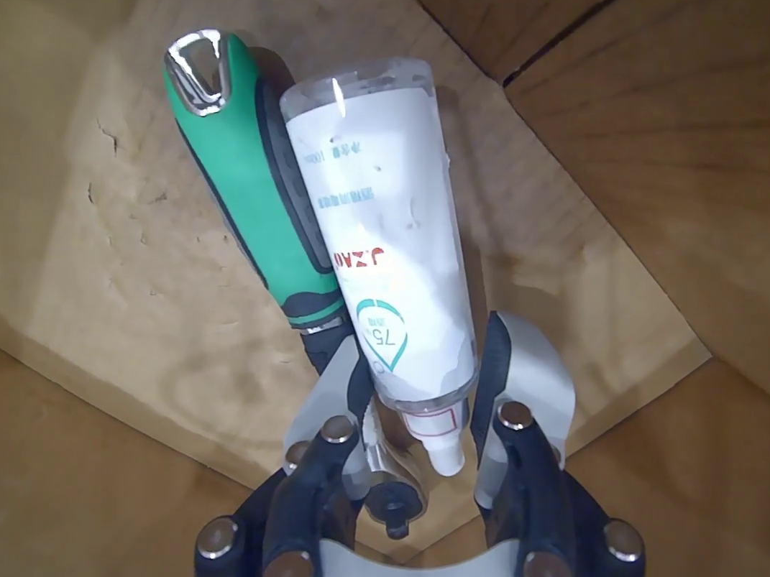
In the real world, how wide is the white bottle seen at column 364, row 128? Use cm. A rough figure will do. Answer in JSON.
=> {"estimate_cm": 4}
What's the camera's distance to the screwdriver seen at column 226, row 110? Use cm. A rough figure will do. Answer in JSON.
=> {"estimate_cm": 9}
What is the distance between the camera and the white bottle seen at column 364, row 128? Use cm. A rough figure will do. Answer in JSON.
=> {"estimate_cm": 8}
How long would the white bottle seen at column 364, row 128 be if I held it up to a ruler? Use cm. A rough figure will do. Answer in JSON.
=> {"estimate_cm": 13}
